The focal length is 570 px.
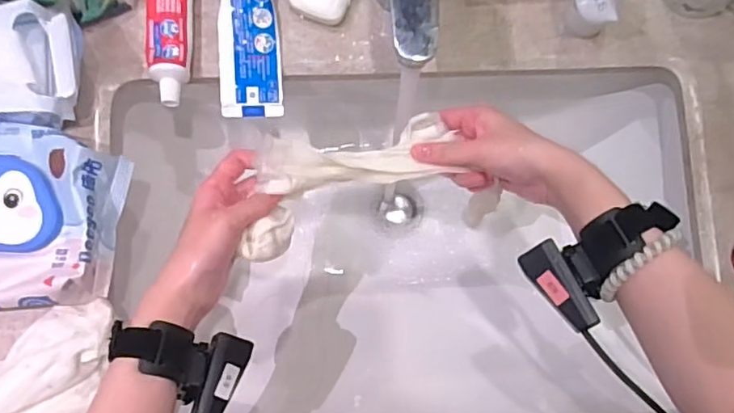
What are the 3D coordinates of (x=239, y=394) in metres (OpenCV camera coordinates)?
(-0.124, 0.185, 0.551)

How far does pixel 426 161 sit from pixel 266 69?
0.544 ft

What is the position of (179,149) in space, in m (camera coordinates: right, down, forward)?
(-0.194, -0.058, 0.612)

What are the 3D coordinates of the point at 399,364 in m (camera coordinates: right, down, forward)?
(0.035, 0.165, 0.586)

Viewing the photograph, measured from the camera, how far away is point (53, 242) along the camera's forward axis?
0.432 meters

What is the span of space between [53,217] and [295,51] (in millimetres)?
237

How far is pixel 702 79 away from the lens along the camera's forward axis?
20.67 inches

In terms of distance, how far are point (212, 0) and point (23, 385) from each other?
1.151ft

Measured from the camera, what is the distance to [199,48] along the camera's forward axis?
0.518 meters

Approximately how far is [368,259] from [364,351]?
0.363 feet

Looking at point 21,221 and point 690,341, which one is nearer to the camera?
point 690,341

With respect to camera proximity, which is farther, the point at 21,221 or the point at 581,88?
the point at 581,88

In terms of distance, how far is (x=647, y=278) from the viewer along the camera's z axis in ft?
1.189

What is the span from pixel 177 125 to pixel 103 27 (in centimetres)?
12.0

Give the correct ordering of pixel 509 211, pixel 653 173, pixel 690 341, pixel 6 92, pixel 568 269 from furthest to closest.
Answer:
pixel 509 211 > pixel 653 173 > pixel 6 92 > pixel 568 269 > pixel 690 341

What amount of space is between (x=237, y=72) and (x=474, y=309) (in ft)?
1.148

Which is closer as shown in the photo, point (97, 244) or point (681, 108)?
point (97, 244)

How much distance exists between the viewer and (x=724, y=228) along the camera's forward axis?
499mm

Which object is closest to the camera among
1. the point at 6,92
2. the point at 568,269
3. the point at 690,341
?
the point at 690,341

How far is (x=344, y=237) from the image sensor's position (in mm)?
660

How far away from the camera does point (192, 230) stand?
1.327ft

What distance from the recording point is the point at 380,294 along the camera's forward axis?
2.113 feet

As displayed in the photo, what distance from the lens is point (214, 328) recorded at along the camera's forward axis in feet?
1.967
